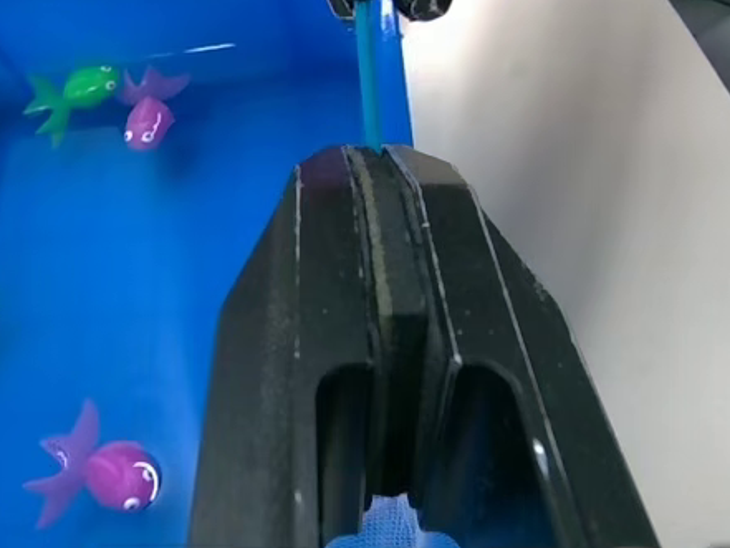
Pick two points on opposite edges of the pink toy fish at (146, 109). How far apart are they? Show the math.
True size ≈ 3.2 cm
Endpoints: (134, 149), (158, 73)
Size in pixels = √((158 - 134)² + (149 - 73)²) = 80 px
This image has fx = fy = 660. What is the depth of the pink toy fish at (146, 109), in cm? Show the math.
Distance from the camera = focal length · true size / size in pixels = 660 · 3.2 / 80 = 26.4 cm
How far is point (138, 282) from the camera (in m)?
0.231
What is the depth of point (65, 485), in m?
0.196
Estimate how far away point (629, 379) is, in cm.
20.8
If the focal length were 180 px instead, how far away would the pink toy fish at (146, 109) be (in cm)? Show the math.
Distance from the camera = focal length · true size / size in pixels = 180 · 3.2 / 80 = 7.2 cm
